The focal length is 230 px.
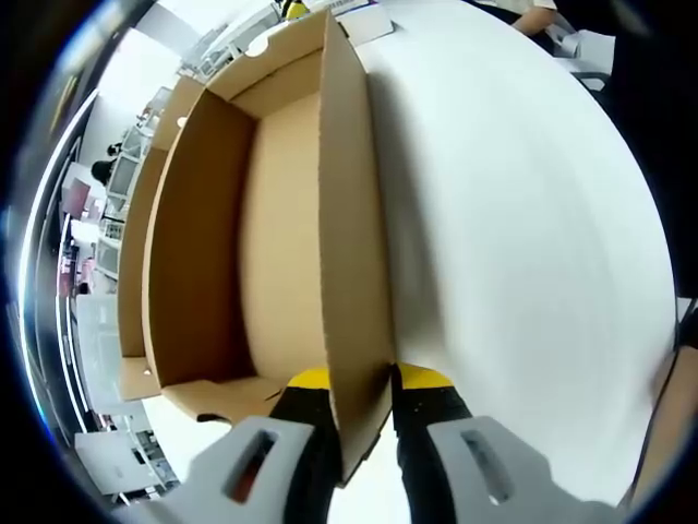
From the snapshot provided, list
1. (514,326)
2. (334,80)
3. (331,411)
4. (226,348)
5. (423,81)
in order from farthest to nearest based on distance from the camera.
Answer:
(226,348), (423,81), (514,326), (334,80), (331,411)

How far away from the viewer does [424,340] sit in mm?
138

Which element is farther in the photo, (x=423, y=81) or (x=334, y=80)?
(x=423, y=81)

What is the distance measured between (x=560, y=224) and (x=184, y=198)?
0.303 metres

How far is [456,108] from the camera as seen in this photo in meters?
0.146

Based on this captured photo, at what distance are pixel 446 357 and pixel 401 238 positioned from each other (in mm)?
83

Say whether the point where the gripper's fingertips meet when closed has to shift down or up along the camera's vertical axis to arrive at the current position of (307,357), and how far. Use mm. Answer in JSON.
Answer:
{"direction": "down", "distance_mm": 23}

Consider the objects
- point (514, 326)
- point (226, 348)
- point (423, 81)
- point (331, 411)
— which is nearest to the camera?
point (331, 411)

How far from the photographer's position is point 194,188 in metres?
0.165

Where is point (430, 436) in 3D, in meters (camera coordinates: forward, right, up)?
(0.052, 0.019, -0.050)

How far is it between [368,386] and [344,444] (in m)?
0.029

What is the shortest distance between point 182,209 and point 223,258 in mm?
65

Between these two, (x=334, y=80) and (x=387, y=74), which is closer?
(x=334, y=80)

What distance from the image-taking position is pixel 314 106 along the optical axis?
192mm

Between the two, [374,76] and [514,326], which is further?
[374,76]

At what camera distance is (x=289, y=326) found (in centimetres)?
17.6

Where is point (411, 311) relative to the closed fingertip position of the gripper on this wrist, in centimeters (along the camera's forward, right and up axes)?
(1.9, 3.2, 2.1)

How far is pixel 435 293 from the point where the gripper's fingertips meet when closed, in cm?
5.9

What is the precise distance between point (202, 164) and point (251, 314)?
0.158 meters

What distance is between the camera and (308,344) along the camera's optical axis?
0.168 m

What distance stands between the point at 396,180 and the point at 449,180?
0.038 metres

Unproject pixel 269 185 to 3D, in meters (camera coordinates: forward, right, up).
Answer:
(0.200, -0.092, 0.077)

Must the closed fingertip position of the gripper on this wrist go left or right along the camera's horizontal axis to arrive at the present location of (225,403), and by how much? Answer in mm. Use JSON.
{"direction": "left", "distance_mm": 86}

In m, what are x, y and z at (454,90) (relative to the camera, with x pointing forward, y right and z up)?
(0.149, 0.079, 0.154)

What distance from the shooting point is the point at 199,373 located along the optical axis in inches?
5.80

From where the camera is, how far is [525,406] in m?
0.106

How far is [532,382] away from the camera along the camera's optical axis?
107 mm
